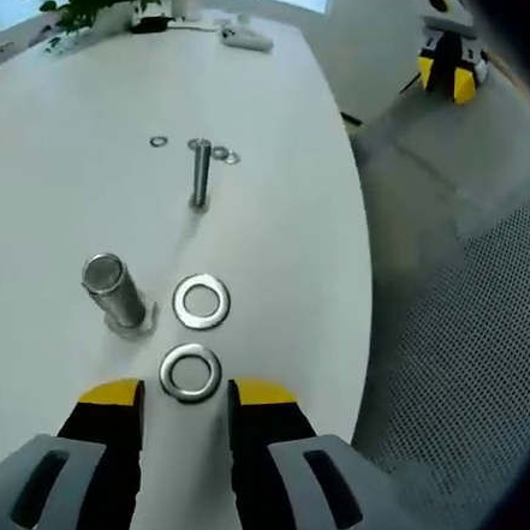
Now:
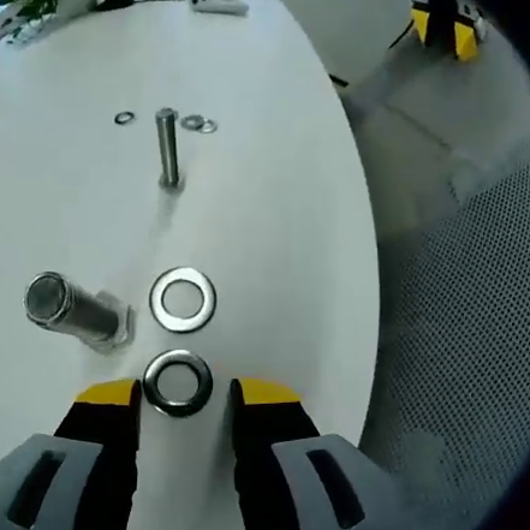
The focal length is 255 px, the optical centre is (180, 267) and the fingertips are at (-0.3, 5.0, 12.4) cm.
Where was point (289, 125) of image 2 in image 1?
[302, 162]
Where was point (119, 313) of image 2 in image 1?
[147, 306]
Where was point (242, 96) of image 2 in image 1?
[263, 132]
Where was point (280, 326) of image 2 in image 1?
[283, 332]
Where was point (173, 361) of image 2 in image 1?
[188, 354]
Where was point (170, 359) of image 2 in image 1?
[186, 351]
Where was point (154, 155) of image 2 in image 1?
[185, 178]
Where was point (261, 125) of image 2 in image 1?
[278, 160]
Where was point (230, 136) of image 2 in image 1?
[252, 168]
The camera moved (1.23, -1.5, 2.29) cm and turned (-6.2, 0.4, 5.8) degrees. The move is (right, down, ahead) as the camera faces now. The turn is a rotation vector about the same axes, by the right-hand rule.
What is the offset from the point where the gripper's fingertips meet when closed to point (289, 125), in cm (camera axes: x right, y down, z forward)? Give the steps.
In image 1: (302, 162)
Lens distortion: too large to triangulate
Estimated depth ≈ 19.3 cm
Right of the camera ≈ 10.0 cm
Down from the camera ≈ -13.1 cm
Offset = (right, down, depth) - fingertips = (10.0, -13.1, 19.3) - (-0.3, 5.0, 12.4) = (10.3, -18.1, 6.9) cm
Between the fingers? no
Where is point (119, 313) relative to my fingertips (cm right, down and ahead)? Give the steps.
In image 1: (147, 306)
Lens distortion: small
Corrected for the turn = (147, 306) rotated by (6.2, -0.4, -5.8) degrees = (148, 281)
Shift in y = 281 - 313 = -32 px
Pixels from centre = 281 - 267 = 14 px
Depth = (focal length * move down - pixels from centre * move ahead) / shift = (255 * (-1.5) - 14 * 2.29) / (-32) = (-382.5 - 32.06) / (-32) = -414.56 / (-32) = 13.0 cm
Right of the camera = (x - centre x) * depth / focal length = (119 - 180) * 13.0 / 255 = -3.1 cm
Down from the camera = (y - centre y) * depth / focal length = (313 - 267) * 13.0 / 255 = 2.3 cm
Offset = (right, down, depth) - fingertips = (-3.1, 2.3, 13.0) - (-0.3, 5.0, 12.4) = (-2.8, -2.7, 0.6) cm
Between the fingers? no
